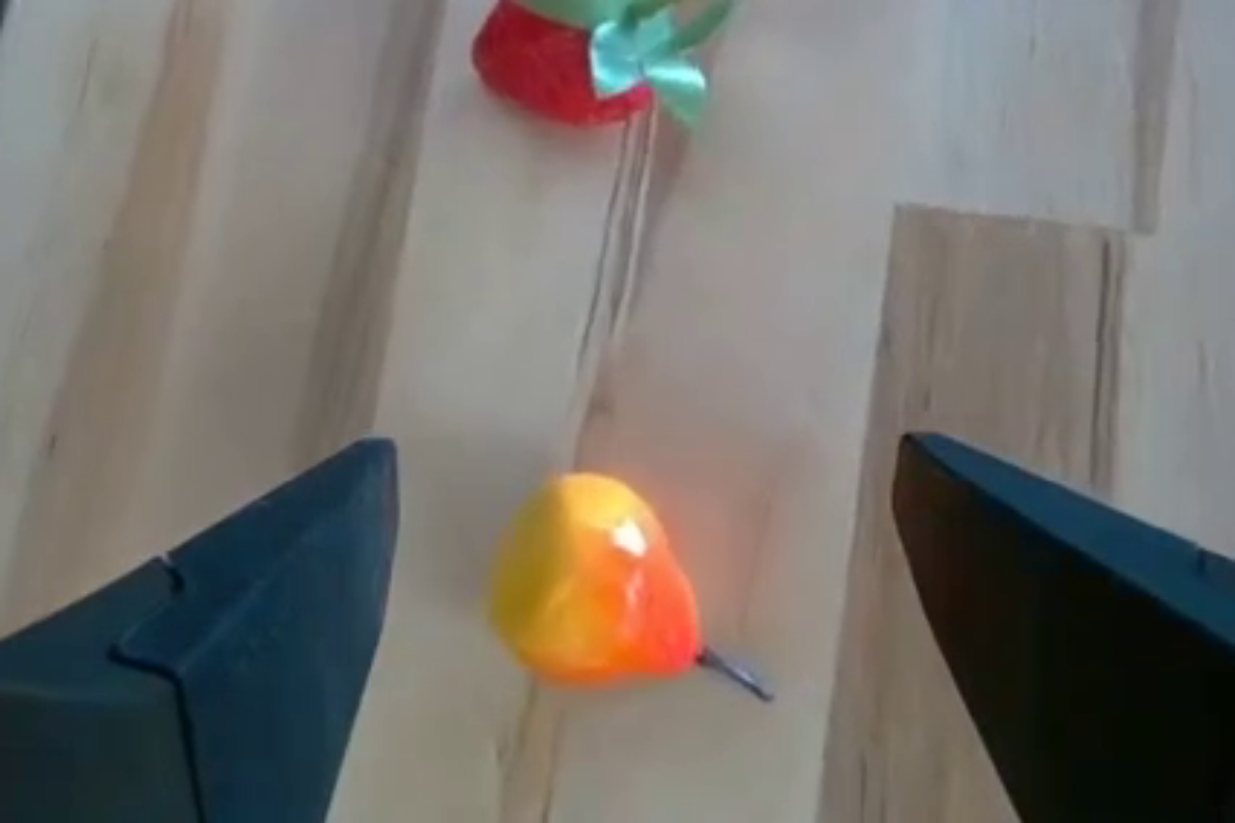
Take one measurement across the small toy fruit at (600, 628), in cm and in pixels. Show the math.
Physical span ≈ 2.7 cm
Endpoints: (534, 671), (685, 574)
Span in the image = √((685 - 534)² + (671 - 574)²) = 179 px
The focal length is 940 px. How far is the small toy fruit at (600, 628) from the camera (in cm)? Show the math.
Depth = focal length · physical span / span in the image = 940 · 2.7 / 179 = 14.2 cm
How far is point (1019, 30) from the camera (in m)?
0.164
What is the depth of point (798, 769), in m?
0.154
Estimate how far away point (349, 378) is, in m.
0.172
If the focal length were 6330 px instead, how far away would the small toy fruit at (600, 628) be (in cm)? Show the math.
Depth = focal length · physical span / span in the image = 6330 · 2.7 / 179 = 95.5 cm
